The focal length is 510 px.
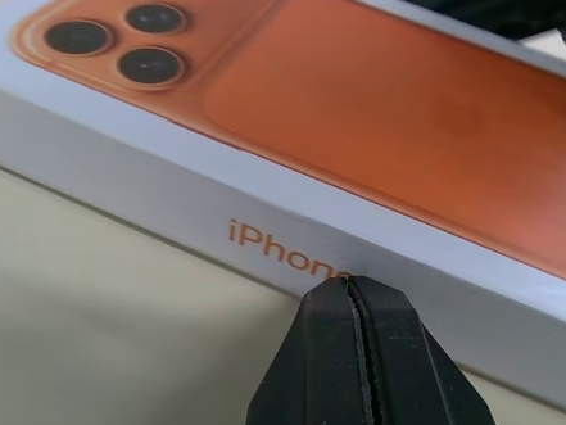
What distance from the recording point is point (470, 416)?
2.33 inches

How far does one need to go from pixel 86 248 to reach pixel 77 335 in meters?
0.022

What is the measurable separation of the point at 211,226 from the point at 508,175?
0.063m

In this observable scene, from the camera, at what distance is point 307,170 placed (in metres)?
0.098

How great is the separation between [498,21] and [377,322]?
0.405 ft

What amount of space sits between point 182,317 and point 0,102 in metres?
0.057

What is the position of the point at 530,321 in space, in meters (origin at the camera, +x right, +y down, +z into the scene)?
(0.043, 0.019, 0.085)

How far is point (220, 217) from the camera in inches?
3.94

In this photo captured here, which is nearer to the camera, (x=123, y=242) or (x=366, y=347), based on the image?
(x=366, y=347)

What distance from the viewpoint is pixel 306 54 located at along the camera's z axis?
0.124 meters

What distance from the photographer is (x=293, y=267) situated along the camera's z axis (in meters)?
0.101

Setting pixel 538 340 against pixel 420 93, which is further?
pixel 420 93

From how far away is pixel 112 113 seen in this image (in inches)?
3.97

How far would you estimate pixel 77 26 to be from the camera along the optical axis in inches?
4.66

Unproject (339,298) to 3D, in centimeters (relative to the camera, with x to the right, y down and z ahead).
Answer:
(0.9, 1.4, 8.1)

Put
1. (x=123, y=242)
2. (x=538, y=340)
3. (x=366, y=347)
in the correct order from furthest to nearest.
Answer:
(x=123, y=242)
(x=538, y=340)
(x=366, y=347)

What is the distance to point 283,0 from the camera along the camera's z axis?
0.455ft

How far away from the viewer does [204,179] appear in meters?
0.094

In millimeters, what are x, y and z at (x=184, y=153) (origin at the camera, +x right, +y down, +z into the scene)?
(-18, -11, 96)

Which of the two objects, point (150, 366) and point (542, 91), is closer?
point (150, 366)

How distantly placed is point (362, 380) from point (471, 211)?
0.049m

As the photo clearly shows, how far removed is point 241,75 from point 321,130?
2.4 cm

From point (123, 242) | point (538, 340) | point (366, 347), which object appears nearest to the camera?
point (366, 347)
